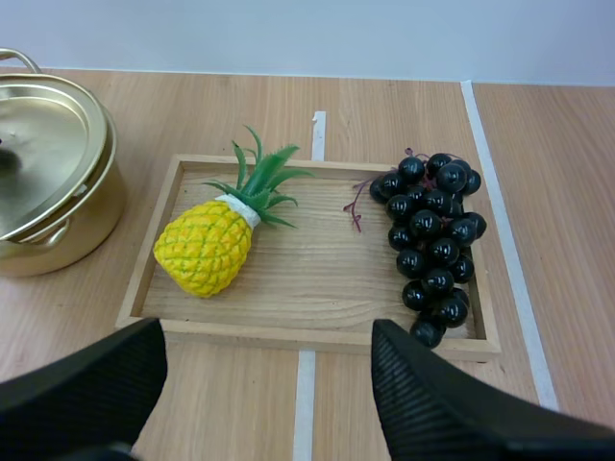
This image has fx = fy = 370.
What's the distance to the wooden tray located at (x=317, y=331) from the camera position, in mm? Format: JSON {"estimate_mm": 254}
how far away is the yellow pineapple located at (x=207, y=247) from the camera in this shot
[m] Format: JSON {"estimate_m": 0.242}
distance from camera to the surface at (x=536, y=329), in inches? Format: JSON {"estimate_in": 10.8}
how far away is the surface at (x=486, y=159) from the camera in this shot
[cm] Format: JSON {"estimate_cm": 36.2}
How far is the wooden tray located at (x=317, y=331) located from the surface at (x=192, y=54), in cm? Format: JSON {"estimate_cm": 34.1}
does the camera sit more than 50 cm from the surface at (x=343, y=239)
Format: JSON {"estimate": false}
